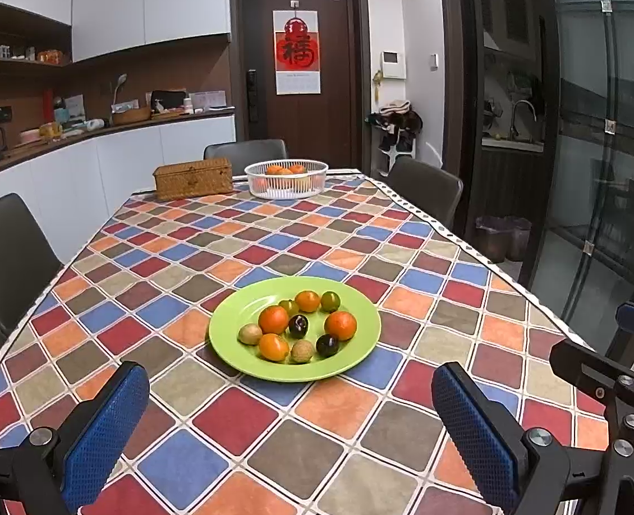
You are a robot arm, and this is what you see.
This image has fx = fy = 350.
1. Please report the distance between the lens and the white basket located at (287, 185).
100.3 centimetres
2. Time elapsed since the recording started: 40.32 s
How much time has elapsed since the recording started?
40.32 s
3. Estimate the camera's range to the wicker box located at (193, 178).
103.0 centimetres
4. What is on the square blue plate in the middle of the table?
The plate is round and green; it holds small fruits.
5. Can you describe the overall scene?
A dining table with a colourful diamond-patterned cloth stands in a home, with dark chairs around it. Assorted small produce and a couple of containers are set out on the table. Behind it are white cabinets with a cluttered counter, a dark door with a red hanging calendar, and glass doors on the right.
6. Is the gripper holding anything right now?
No, its jaws are open with nothing between them.
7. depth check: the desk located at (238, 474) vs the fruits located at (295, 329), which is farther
the fruits
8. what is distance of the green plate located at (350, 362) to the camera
36.9 centimetres
